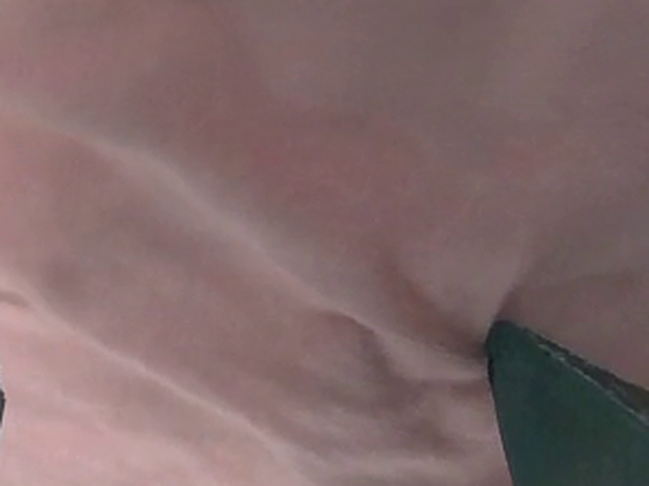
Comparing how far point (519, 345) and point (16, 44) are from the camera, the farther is point (16, 44).
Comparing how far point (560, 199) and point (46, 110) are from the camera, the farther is point (46, 110).
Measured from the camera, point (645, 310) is 152 mm away.
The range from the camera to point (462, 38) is 146 mm.
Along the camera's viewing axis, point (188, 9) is 158 mm out.
